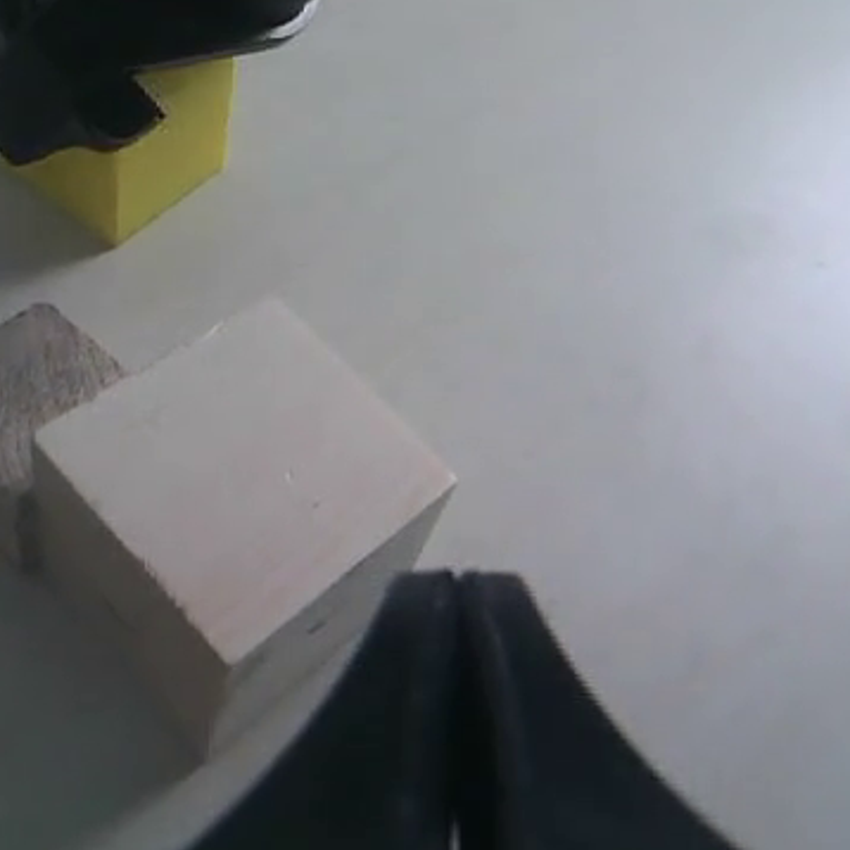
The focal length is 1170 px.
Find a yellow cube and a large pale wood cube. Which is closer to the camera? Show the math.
Yellow cube: pixel (119, 188), depth ≈ 40.1 cm
Large pale wood cube: pixel (236, 497), depth ≈ 29.8 cm
Compare the depths: 29.8 < 40.1
Closer to the camera: large pale wood cube
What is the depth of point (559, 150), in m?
0.514
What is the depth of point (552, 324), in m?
0.457
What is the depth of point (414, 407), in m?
0.420
